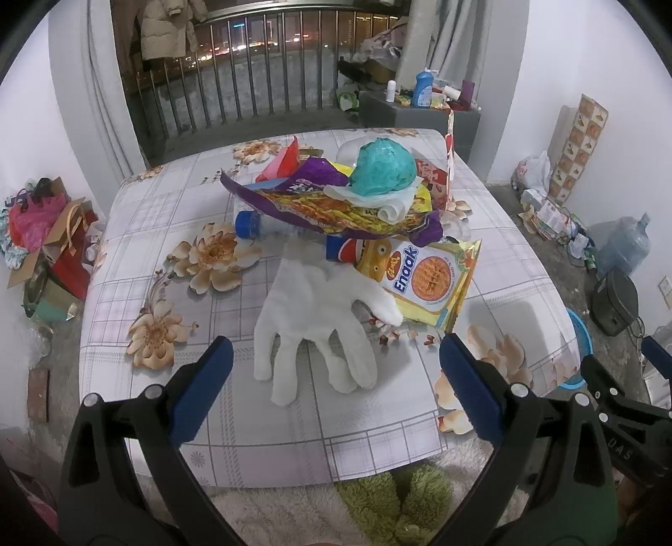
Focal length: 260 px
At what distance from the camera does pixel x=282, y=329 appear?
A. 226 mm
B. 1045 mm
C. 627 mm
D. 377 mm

A

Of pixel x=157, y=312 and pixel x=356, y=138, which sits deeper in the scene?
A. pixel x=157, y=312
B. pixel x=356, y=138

B

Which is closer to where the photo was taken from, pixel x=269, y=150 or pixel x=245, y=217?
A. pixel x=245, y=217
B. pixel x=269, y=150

A

